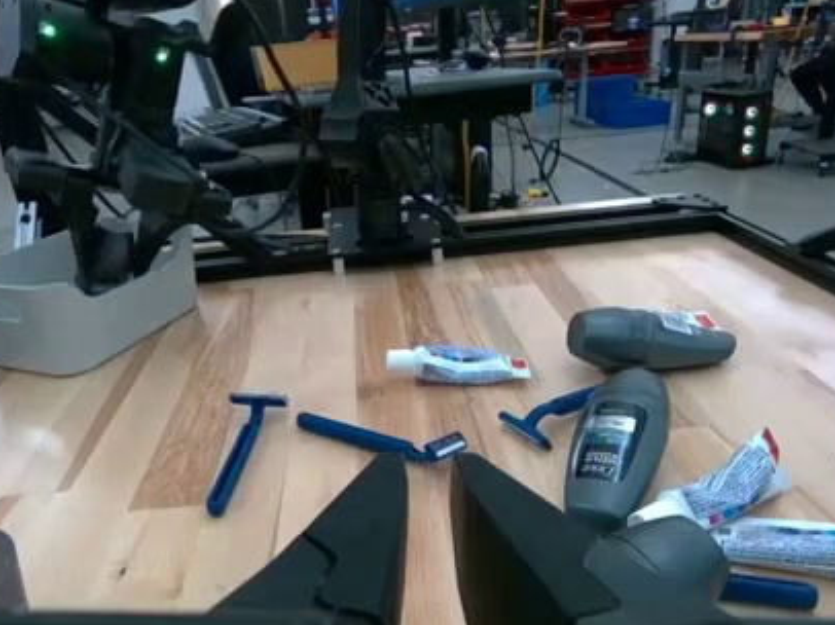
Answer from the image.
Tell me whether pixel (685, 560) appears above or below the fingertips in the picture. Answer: In the picture, pixel (685, 560) is below the fingertips.
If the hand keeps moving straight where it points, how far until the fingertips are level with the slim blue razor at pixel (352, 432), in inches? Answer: Something like 11.2 in.
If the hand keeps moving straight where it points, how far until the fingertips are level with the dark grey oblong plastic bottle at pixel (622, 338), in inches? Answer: Something like 13.1 in.
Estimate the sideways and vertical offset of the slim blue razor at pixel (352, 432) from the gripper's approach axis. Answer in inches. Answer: Go 0.8 in to the left and 5.2 in down.
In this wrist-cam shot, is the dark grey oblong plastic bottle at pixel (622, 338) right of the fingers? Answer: Yes
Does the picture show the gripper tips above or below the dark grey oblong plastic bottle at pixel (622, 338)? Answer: In the picture, the gripper tips are below the dark grey oblong plastic bottle at pixel (622, 338).
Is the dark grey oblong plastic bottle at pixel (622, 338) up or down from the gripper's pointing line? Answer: The gripper should go down.
